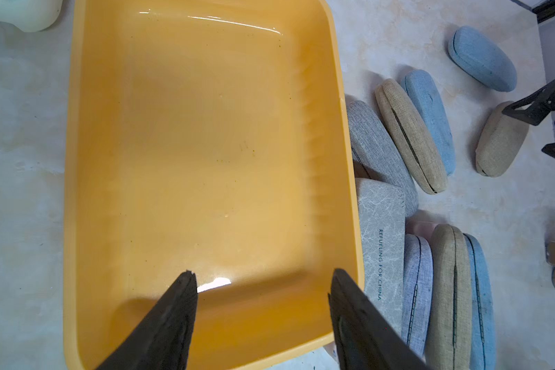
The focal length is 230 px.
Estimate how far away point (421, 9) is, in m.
0.43
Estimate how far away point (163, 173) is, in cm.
24.5
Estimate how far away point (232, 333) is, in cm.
21.6
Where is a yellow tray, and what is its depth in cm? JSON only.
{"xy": [209, 176], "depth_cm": 25.9}
